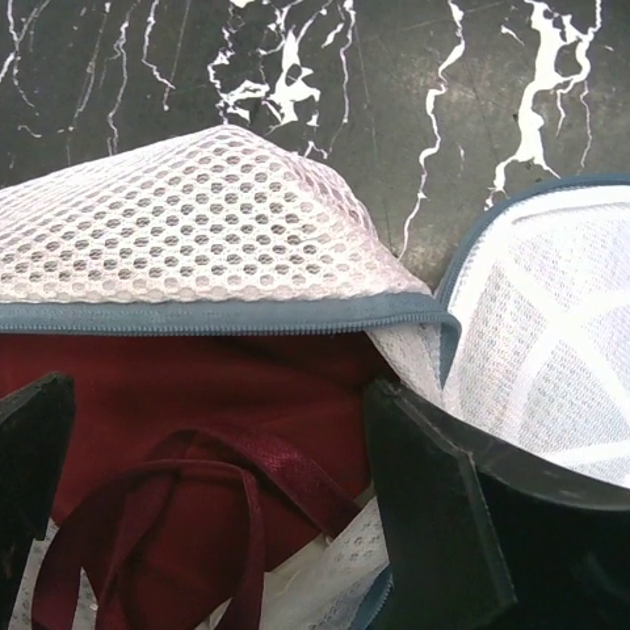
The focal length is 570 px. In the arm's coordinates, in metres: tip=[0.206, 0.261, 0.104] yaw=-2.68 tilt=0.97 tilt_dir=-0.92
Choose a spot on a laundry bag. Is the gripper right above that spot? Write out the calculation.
Laundry bag: pixel (601, 337)
Going straight down, the gripper lands at: (235, 385)
Offset right in the picture ≈ 0.119 m
Offset up in the picture ≈ 0.015 m
Picture right, in the arm's axes = (cos(yaw), sin(yaw)) = (cos(-2.68), sin(-2.68)) = (-0.895, -0.445)
Picture up, in the arm's axes = (-sin(yaw), cos(yaw)) = (0.445, -0.895)
Move = offset right × picture right + offset up × picture up = 0.119 × (-0.895, -0.445) + 0.015 × (0.445, -0.895) = (-0.100, -0.066) m
Target = tip + move = (0.206, 0.261) + (-0.100, -0.066) = (0.106, 0.195) m
Distance to move = √((-0.100)² + (-0.066)²) = 0.120 m
Lined up (within 0.02 m)? 0.120 ≥ 0.02, so no
